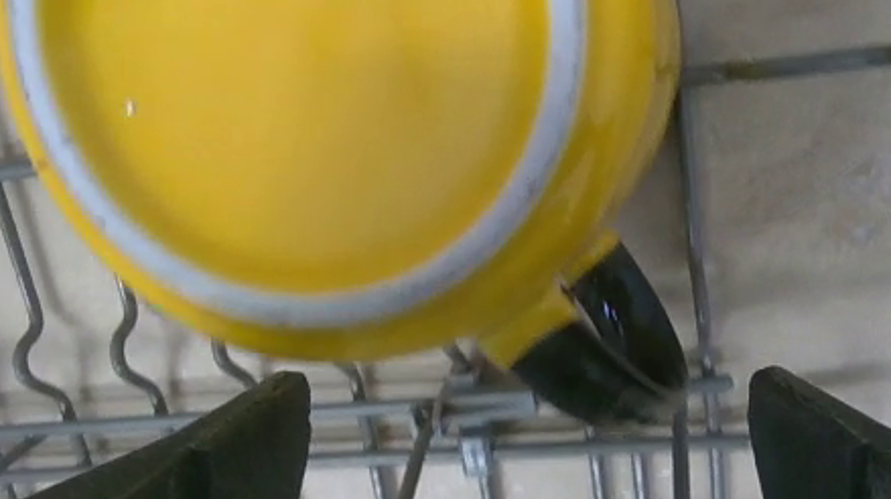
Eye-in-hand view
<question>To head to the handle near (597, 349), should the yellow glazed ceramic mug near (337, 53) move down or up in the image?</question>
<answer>Down.</answer>
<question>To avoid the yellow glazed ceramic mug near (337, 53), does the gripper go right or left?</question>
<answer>Right.</answer>
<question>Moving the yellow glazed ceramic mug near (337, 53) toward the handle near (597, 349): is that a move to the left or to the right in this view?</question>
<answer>Right.</answer>
